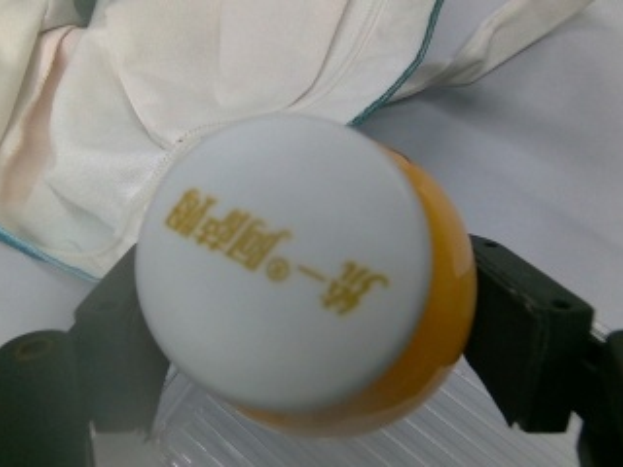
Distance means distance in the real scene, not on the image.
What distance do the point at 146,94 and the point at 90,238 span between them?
2.62 inches

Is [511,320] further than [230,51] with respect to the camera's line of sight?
No

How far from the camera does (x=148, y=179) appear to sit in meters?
0.132

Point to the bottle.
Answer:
[283, 263]

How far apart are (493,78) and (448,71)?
0.072 feet

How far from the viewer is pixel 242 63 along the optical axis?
0.181 meters

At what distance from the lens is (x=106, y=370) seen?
0.066 metres

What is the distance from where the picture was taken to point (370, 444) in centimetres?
19.7

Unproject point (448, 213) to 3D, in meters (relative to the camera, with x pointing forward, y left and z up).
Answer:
(0.081, -0.025, 0.004)

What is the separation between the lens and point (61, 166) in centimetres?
14.5

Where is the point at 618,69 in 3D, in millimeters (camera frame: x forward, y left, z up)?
(213, -145, 78)

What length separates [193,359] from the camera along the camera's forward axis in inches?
2.38

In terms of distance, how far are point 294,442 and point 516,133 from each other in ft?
0.600

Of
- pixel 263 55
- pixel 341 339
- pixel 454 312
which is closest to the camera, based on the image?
pixel 341 339

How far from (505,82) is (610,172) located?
6.4 centimetres

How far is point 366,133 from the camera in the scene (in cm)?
21.9

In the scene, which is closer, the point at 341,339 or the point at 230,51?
the point at 341,339

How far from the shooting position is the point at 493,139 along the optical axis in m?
0.214
